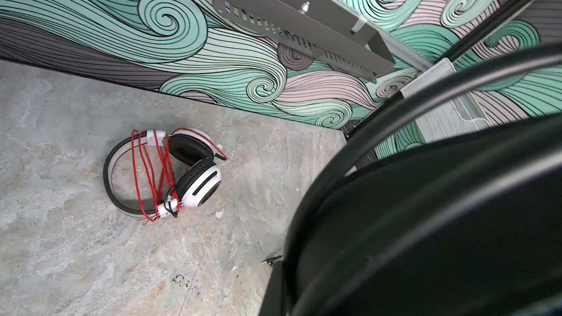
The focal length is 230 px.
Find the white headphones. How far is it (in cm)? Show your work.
Location: (190, 146)
Endpoints: (158, 130), (172, 214)
Apparent size = √((172 − 158)² + (214 − 130)²) = 85 px
Actual size ≈ 16.8 cm
Depth = focal length × actual size ÷ apparent size = 230 × 16.8 ÷ 85 = 45.5 cm
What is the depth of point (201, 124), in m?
0.63
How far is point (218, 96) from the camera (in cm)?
70.1
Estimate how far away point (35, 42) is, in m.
0.47
